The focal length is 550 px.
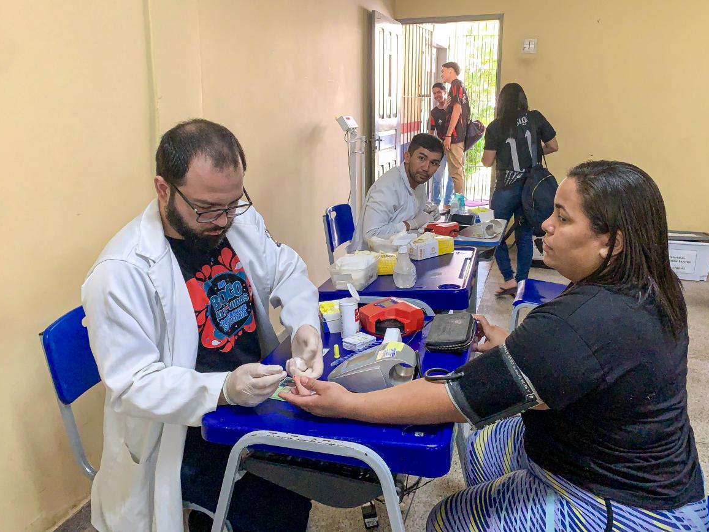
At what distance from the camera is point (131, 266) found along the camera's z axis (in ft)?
4.00

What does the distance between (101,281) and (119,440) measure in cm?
39

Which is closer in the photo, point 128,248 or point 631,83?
point 128,248

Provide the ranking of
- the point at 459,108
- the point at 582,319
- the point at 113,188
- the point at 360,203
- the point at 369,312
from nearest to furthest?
1. the point at 582,319
2. the point at 369,312
3. the point at 113,188
4. the point at 360,203
5. the point at 459,108

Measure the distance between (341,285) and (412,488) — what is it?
2.35ft

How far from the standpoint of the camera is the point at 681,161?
4.90 m

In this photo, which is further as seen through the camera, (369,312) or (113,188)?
(113,188)

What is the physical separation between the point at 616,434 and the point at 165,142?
114 cm

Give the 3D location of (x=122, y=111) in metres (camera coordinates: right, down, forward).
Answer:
(-0.79, -0.53, 1.90)

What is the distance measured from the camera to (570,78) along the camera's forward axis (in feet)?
16.4

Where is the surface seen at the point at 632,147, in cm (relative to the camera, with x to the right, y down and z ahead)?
(255, -109, 500)

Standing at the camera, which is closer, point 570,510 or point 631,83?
point 570,510

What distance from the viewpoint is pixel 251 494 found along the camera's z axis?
1384 mm

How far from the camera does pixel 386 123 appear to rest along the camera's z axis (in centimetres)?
496

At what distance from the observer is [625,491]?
1025mm

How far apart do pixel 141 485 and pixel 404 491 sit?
643mm

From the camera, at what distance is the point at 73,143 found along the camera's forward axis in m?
1.71

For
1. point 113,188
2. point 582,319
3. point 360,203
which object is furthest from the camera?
point 360,203

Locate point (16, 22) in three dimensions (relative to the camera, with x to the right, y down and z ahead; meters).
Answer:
(-0.91, -0.66, 1.50)

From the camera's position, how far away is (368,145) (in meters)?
4.85

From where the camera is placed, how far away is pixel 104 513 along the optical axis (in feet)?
4.41

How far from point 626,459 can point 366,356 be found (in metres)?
0.55

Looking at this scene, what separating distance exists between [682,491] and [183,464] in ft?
3.52
